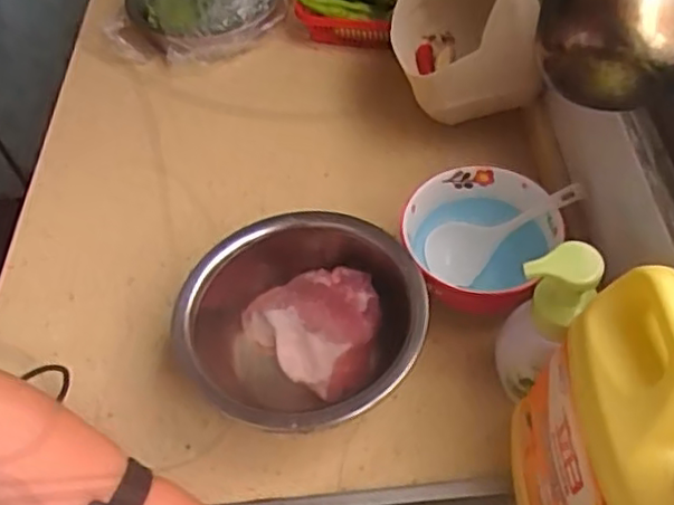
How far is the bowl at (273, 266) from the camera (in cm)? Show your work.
Opposite edges: (171, 321), (428, 321)
Actual span: about 21.3 cm
Span in pixels = 428 - 171 = 257 px
Focal length: about 720 px
Distance from the camera = focal length * actual span / span in pixels = 720 * 21.3 / 257 = 59.7 cm
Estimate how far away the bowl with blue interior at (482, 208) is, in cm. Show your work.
Opposite edges: (401, 240), (565, 240)
Actual span: about 14.7 cm
Span in pixels = 565 - 401 = 164 px
Distance from the camera = focal length * actual span / span in pixels = 720 * 14.7 / 164 = 64.5 cm
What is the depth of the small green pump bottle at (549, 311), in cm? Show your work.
Opposite edges: (596, 248), (501, 384)
Actual span: about 12.2 cm
Span in pixels = sqrt((596 - 501)^2 + (384 - 248)^2) = 166 px
Distance from the camera = focal length * actual span / span in pixels = 720 * 12.2 / 166 = 52.9 cm
